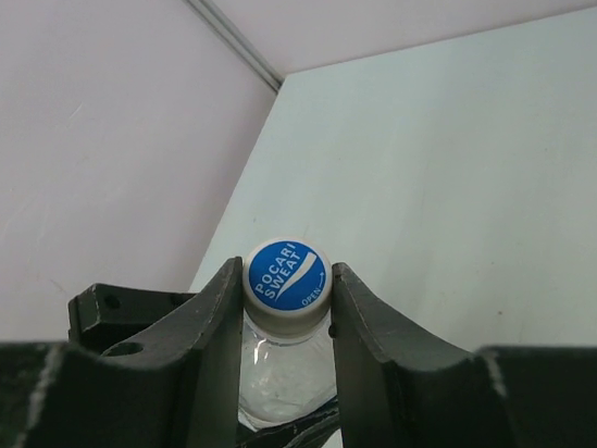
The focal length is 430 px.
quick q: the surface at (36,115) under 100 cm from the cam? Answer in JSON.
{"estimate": true}
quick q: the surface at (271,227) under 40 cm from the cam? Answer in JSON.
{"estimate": false}
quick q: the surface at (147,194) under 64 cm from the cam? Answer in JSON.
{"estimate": false}
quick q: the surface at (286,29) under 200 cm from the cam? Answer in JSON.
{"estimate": true}
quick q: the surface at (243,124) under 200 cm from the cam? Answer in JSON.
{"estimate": true}
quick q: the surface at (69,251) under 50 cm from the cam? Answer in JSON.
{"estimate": false}
